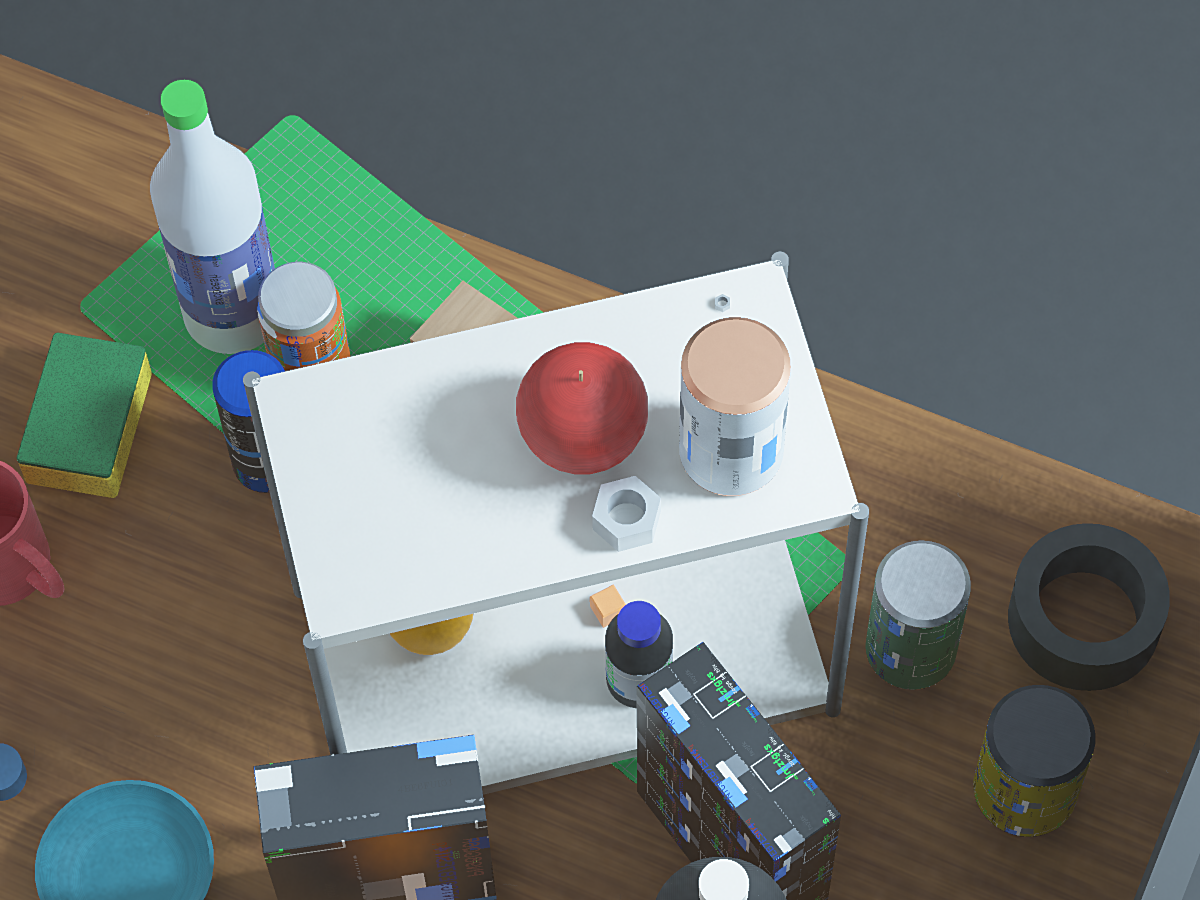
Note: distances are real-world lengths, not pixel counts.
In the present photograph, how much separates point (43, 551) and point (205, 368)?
7.72 inches

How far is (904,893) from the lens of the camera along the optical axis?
2299mm

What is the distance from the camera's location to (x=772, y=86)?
10.901 feet

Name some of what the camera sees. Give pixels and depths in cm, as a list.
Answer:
- sponge (84, 415): 242.8 cm
- can (733, 405): 195.6 cm

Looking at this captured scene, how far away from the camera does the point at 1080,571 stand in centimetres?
240.4

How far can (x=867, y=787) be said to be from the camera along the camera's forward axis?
233.4 cm

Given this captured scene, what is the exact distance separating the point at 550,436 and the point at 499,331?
12.6 centimetres

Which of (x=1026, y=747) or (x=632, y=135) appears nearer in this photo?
(x=1026, y=747)

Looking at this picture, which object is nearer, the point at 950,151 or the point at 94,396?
the point at 94,396

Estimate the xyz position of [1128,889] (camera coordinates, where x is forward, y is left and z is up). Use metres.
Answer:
(2.298, -0.370, -0.308)

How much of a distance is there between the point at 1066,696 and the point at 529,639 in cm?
39.2

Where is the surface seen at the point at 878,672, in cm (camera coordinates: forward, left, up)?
(236.2, -20.0, -16.0)

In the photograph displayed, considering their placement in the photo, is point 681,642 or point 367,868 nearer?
point 367,868

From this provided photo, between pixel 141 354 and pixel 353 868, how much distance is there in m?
0.485

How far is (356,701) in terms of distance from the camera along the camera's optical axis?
2350mm

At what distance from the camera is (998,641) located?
2.383m

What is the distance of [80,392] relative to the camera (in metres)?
2.437

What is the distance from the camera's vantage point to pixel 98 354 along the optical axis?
245.0 cm
